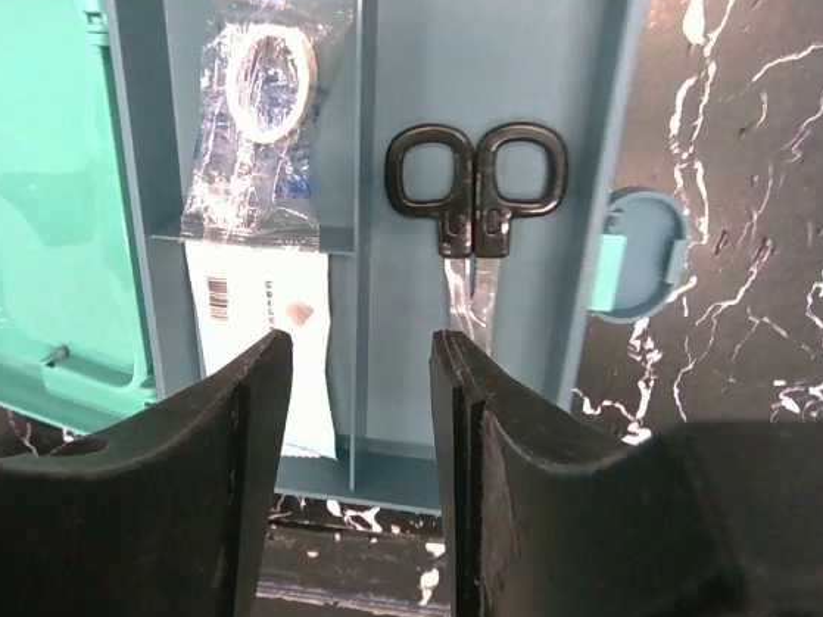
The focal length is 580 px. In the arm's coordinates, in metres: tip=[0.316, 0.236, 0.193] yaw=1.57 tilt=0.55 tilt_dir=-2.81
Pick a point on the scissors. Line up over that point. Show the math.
Scissors: at (477, 189)
Where the gripper would land: (405, 249)
Error right in the image ≈ 0.026 m
Error up in the image ≈ 0.025 m
Image right, in the arm's axes = (cos(yaw), sin(yaw)) = (cos(1.57), sin(1.57)) = (0.001, 1.000)
Image up, in the arm's axes = (-sin(yaw), cos(yaw)) = (-1.000, 0.001)
Move = error right × image right + error up × image up = 0.026 × (0.001, 1.000) + 0.025 × (-1.000, 0.001) = (-0.025, 0.026) m
Goal = tip + move = (0.316, 0.236) + (-0.025, 0.026) = (0.291, 0.262) m
Length of the move = √((-0.025)² + 0.026²) = 0.036 m
Lined up before moving (within 0.02 m)? 0.036 ≥ 0.02, so no
